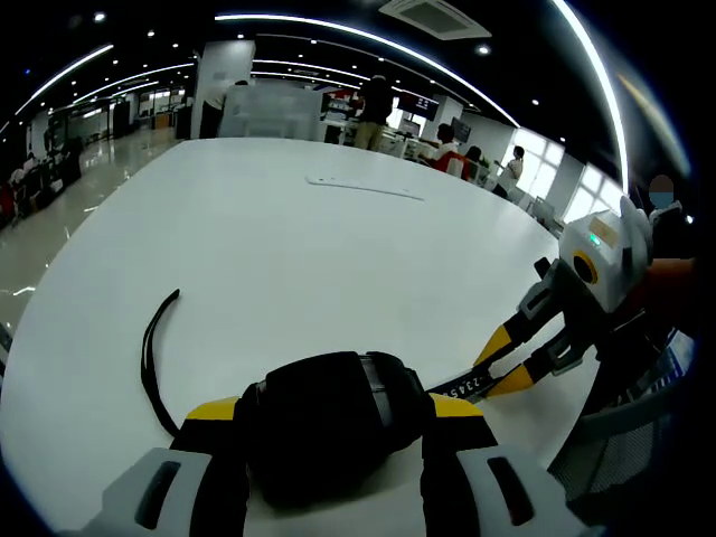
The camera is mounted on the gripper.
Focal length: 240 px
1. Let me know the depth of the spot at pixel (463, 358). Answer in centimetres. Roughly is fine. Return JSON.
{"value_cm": 20}
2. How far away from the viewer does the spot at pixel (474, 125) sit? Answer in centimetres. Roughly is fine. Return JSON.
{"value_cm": 502}
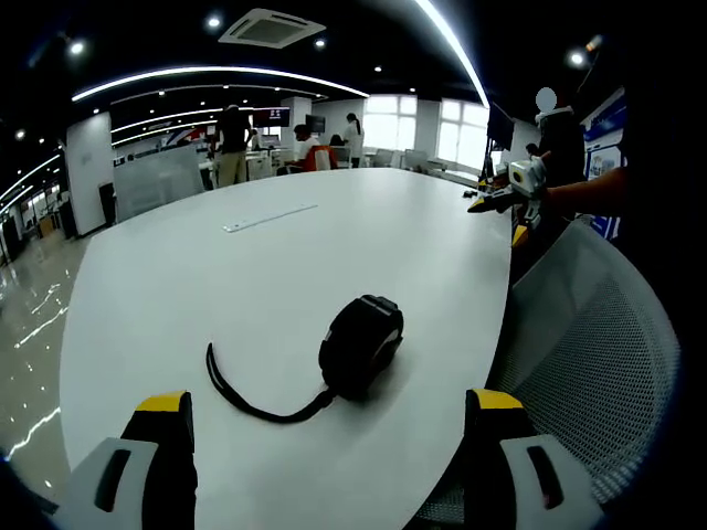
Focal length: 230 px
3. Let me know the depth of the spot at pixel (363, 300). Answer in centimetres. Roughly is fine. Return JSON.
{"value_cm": 20}
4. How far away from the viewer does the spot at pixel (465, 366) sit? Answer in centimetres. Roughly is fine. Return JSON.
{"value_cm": 24}
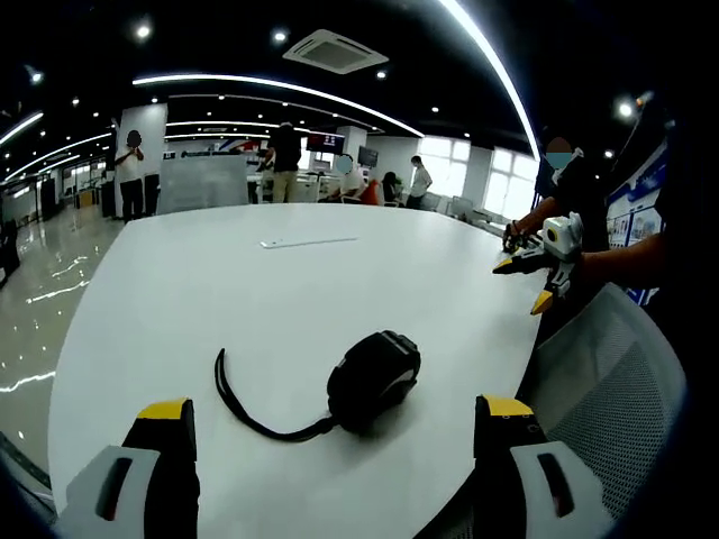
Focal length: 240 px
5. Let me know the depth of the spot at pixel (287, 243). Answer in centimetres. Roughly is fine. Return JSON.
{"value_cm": 61}
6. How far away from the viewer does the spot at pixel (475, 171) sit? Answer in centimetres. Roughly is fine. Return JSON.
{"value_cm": 476}
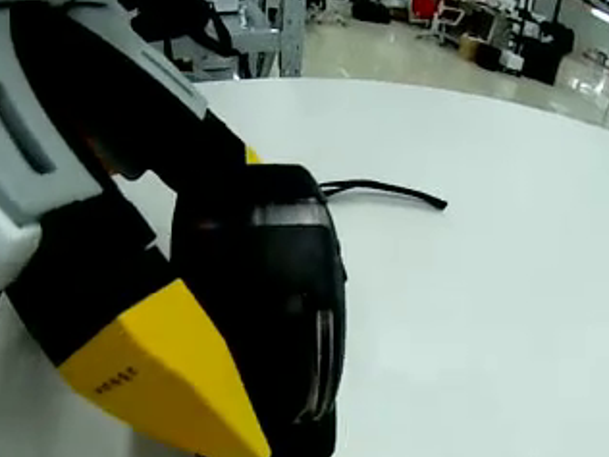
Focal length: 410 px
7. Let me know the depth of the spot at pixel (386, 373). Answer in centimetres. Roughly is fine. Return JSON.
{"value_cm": 16}
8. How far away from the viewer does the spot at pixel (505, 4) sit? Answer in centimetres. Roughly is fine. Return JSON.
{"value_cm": 423}
